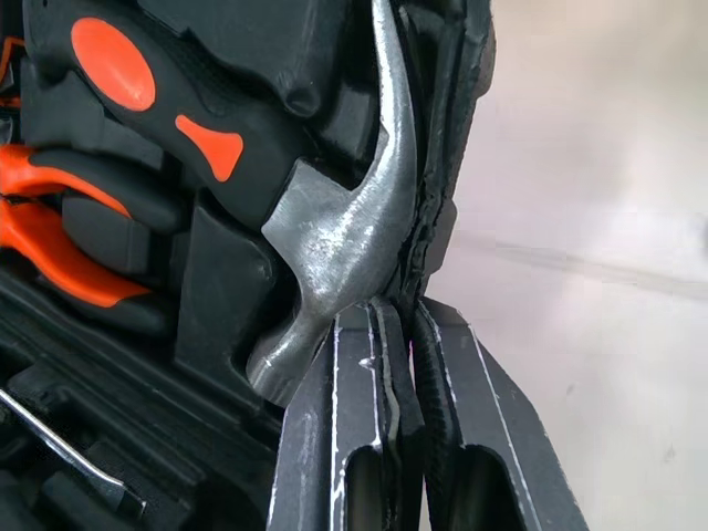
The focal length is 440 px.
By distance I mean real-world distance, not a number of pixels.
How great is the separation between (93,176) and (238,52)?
0.193 feet

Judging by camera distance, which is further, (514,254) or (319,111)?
(514,254)

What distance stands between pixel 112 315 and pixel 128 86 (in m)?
0.066

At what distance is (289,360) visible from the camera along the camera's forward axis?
0.106 meters

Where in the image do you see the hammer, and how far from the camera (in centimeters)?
(342, 231), 9.4 centimeters

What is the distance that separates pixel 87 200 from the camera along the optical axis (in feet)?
0.409

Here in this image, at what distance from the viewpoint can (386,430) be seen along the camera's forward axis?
60 millimetres

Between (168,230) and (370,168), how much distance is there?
0.060 m

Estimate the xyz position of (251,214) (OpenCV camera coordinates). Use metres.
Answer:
(-0.024, -0.013, 0.102)

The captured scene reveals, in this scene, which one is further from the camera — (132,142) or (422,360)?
(132,142)

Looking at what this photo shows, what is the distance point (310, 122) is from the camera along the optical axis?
98 mm

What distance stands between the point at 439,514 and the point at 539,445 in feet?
0.059

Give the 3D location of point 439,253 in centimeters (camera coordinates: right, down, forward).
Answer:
(2.0, -0.4, 10.0)

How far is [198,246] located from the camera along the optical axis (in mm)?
112

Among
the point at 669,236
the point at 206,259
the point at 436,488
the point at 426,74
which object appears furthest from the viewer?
the point at 669,236

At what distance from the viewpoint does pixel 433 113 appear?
8.6 cm

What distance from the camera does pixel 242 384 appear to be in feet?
0.385

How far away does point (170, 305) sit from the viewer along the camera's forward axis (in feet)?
0.421
